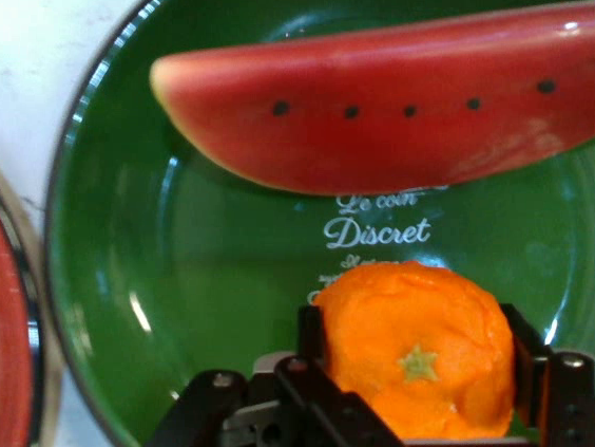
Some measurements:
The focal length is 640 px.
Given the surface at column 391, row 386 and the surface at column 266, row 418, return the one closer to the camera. the surface at column 266, row 418
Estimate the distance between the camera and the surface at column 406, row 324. around 16.7 centimeters
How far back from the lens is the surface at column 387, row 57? around 17.0 centimeters
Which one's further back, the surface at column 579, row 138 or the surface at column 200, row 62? the surface at column 579, row 138
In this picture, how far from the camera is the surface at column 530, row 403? around 15.1 centimeters
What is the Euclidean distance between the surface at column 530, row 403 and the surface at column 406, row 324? around 3.4 centimeters
